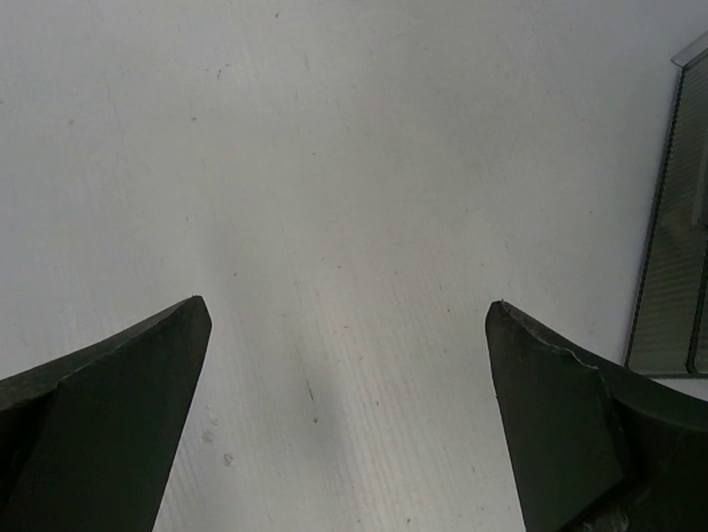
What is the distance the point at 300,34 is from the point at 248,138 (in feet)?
0.263

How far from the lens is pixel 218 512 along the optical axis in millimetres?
263

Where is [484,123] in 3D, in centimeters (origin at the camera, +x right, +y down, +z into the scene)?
(8.6, -9.4, 34.0)

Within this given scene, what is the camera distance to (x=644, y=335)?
0.307m

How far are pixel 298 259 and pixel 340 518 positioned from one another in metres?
0.139

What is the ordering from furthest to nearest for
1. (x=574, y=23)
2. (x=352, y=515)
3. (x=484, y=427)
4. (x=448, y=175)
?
(x=574, y=23)
(x=448, y=175)
(x=484, y=427)
(x=352, y=515)

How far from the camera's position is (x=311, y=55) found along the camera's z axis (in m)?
0.328

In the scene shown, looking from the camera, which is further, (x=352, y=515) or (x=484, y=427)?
(x=484, y=427)

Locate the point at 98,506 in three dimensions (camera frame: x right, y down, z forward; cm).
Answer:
(-4.5, 4.2, 9.3)

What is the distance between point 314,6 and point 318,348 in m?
0.220

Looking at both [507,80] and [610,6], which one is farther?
[610,6]

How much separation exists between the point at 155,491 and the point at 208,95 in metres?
0.248

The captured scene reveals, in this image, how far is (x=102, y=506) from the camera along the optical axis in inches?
3.73

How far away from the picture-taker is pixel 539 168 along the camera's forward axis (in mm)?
340

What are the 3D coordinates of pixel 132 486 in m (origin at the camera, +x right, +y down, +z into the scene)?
(-0.044, 0.044, 0.106)

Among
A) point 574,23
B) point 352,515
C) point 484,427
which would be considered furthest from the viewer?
point 574,23

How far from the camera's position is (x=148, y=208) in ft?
0.948

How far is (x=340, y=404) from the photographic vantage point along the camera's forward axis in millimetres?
285

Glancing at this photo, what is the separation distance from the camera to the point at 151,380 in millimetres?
114

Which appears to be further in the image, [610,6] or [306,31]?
[610,6]

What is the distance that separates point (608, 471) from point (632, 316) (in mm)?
290

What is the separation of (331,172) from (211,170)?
69mm

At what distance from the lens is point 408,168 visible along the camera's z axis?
1.059 ft
